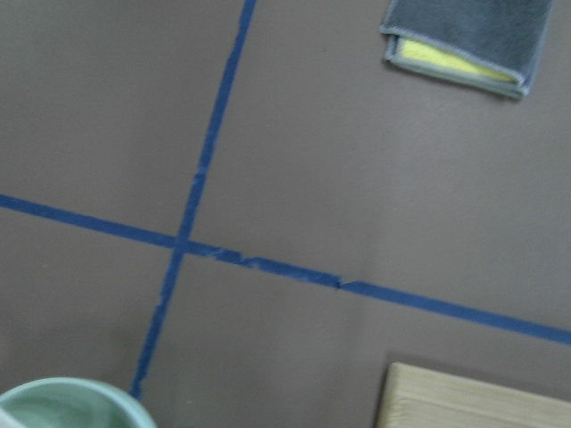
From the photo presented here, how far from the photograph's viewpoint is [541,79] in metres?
0.335

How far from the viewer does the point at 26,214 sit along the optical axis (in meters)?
0.326

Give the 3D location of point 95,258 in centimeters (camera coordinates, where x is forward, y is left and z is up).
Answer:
(31.8, 14.7, -3.5)

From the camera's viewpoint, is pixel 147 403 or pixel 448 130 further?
pixel 448 130

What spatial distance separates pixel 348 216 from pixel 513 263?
0.127 m

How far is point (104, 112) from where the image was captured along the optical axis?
341mm

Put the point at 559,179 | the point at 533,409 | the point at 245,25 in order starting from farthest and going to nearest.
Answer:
the point at 245,25
the point at 559,179
the point at 533,409

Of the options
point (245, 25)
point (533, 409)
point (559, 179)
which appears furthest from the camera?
point (245, 25)

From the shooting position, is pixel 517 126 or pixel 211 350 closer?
pixel 211 350

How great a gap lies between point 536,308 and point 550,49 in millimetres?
213

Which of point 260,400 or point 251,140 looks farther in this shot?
point 251,140

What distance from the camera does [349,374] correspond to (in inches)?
11.69

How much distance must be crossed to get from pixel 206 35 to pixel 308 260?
0.692ft

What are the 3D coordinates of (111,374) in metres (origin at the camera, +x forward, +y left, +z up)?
(0.302, 0.128, -0.119)

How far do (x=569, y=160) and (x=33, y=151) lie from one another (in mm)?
429

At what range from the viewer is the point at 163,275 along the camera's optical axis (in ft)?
1.034

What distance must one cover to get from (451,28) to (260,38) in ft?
0.522

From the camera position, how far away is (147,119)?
0.339m

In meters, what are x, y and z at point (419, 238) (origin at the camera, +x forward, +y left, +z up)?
(0.313, -0.102, -0.020)

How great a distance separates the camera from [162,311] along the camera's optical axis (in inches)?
12.20

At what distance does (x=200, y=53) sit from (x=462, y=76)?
219mm

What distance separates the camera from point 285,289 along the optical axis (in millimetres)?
310

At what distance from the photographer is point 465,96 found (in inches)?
13.15
